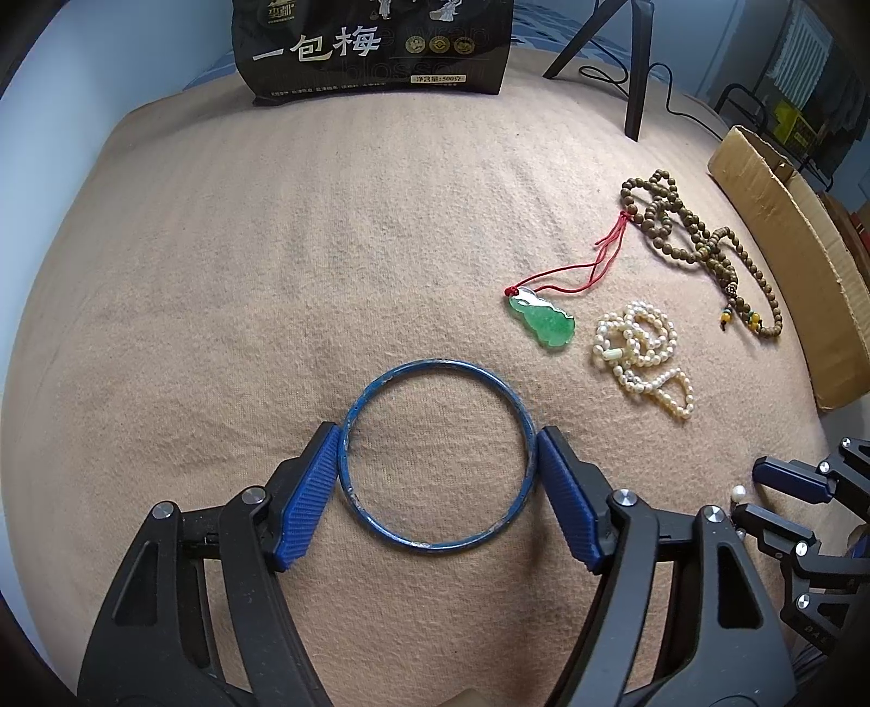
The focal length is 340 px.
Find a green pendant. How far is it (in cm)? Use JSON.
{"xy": [551, 322], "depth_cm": 13.3}
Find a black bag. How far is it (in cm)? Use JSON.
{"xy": [433, 55], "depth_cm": 19.7}
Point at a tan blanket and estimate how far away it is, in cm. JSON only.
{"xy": [240, 264], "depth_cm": 14.1}
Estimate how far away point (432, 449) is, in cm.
11.2
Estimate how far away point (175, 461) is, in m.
0.10
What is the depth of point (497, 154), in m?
0.18
